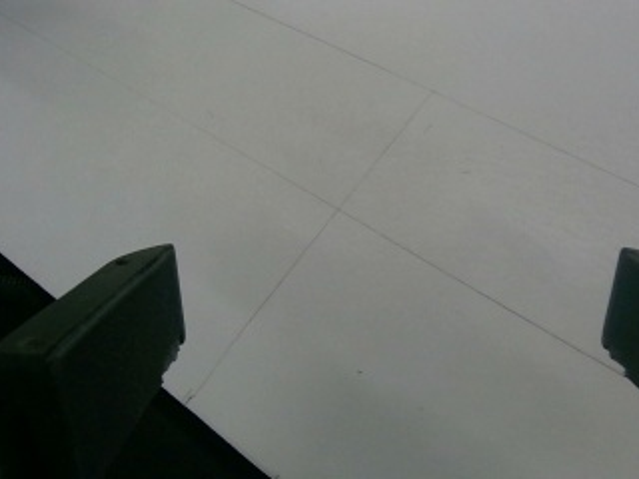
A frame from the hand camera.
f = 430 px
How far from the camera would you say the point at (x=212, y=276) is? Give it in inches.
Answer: 8.1 in or so.
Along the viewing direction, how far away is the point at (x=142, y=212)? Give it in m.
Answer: Estimated at 0.225 m.
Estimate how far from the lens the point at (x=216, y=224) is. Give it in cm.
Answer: It's 21.8 cm away.
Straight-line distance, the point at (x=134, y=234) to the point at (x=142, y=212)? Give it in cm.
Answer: I'd say 1.3 cm.
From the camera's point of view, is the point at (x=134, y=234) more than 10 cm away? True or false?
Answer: True
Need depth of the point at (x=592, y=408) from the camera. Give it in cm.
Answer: Depth: 16.6 cm.
